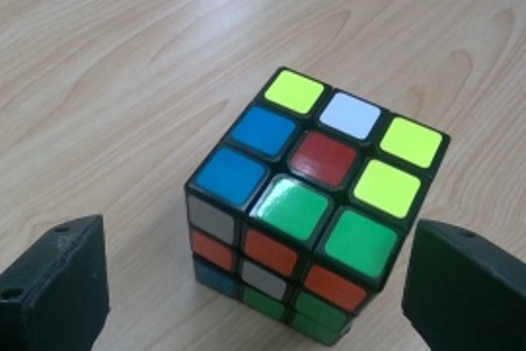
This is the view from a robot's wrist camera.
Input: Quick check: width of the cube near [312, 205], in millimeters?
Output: roughly 54 mm
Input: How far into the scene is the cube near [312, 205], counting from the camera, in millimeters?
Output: I'd say 110 mm.
